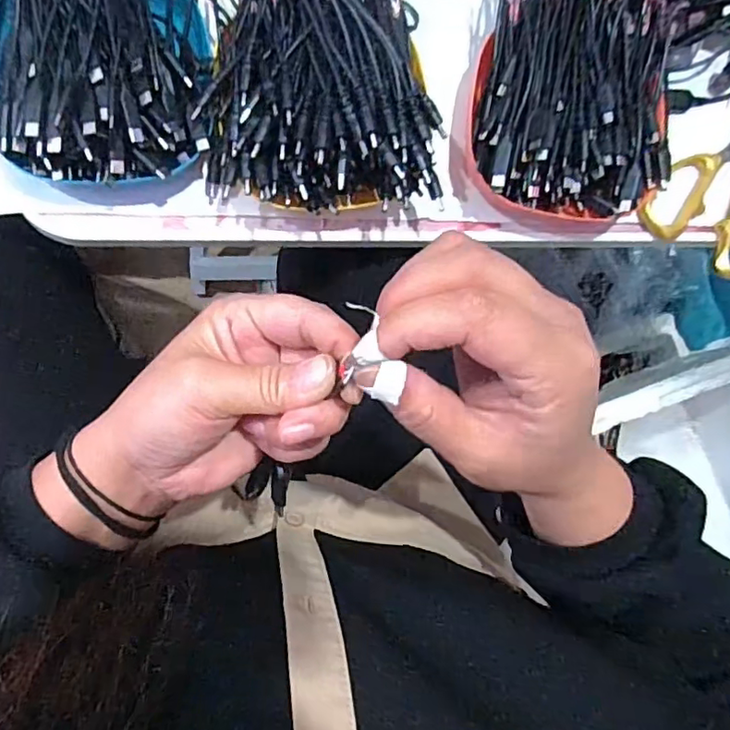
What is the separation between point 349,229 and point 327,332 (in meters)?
0.196

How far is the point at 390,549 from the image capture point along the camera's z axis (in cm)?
35.0

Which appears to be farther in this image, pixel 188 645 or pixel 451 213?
pixel 451 213

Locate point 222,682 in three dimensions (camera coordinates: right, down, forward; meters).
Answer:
(-0.079, 0.173, 0.299)

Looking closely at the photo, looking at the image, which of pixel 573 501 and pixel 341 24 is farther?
pixel 341 24

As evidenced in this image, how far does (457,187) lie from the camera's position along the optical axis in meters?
0.435

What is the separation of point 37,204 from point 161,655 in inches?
11.21

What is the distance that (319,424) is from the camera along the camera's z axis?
0.230m

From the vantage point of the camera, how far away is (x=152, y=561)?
0.310 meters

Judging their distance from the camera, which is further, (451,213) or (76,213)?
(451,213)

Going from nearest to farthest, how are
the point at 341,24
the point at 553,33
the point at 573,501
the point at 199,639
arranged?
the point at 573,501 → the point at 199,639 → the point at 341,24 → the point at 553,33

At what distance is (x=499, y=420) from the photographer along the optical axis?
0.750 ft

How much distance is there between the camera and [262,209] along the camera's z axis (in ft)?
1.281

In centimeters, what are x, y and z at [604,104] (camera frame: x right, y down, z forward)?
(14.4, -15.9, 39.4)

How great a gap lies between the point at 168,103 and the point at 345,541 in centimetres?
28.3

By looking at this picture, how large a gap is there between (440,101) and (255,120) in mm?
158

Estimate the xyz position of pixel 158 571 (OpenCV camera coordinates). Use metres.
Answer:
(-0.118, 0.118, 0.311)

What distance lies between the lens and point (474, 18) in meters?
0.453

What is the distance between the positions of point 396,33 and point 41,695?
425 millimetres

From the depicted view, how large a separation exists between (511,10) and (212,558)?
397mm

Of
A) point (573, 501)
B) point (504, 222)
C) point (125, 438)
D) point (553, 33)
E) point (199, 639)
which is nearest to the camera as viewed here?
point (125, 438)

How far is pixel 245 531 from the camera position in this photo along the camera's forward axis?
34.9cm

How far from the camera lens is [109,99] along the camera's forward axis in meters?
0.318
